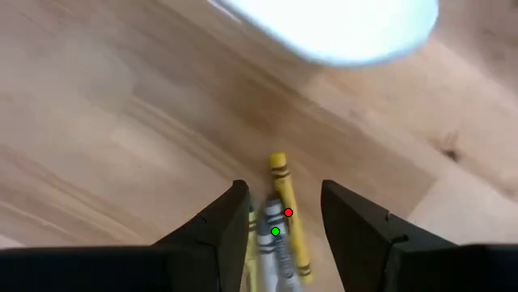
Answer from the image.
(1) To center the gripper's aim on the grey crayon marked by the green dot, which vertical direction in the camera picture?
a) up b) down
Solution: b
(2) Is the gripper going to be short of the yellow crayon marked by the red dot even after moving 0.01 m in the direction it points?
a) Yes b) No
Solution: a
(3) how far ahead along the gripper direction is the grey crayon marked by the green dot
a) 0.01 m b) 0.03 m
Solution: b
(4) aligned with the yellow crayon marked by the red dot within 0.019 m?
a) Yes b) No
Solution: b
